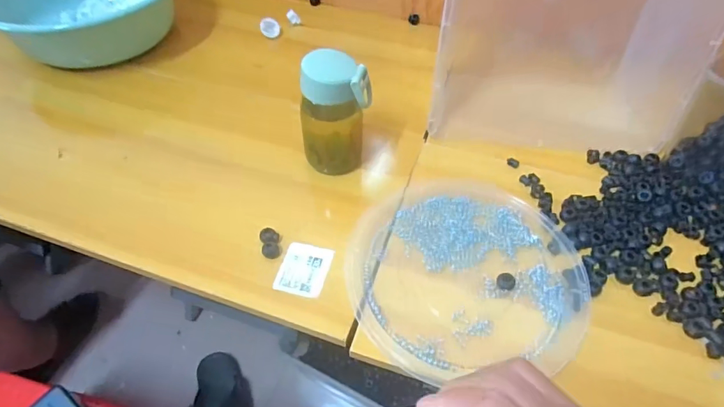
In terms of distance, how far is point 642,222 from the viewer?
0.49 metres

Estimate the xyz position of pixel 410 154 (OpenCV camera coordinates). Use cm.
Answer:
(6.2, -6.3, 57.2)

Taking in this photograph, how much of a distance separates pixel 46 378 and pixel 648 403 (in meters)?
0.97

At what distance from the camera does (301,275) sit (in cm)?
46.2

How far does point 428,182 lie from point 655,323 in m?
0.27

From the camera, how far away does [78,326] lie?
0.92 metres

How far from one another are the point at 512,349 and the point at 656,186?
0.29 meters

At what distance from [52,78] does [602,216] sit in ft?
2.59

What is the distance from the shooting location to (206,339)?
36.66 inches

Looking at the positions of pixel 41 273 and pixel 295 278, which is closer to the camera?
pixel 295 278

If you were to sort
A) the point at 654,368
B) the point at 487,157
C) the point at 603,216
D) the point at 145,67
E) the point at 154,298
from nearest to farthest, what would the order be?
the point at 654,368
the point at 603,216
the point at 487,157
the point at 145,67
the point at 154,298

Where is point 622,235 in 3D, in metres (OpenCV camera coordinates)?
(0.283, 0.035, 0.483)

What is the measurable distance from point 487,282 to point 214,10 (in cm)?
69.6

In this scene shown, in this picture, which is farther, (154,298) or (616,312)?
(154,298)

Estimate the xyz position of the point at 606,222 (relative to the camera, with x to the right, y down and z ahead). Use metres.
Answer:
(0.274, 0.021, 0.497)

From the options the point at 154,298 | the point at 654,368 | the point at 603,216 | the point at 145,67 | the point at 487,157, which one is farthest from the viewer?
the point at 154,298

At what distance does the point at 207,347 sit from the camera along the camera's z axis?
36.34 inches

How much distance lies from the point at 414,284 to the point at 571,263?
0.553ft

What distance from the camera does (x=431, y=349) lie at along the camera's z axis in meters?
0.41

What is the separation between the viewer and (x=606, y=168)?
0.56 m

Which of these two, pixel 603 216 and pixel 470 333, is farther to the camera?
pixel 603 216

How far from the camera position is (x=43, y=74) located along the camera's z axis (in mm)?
688

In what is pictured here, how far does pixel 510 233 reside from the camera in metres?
0.48
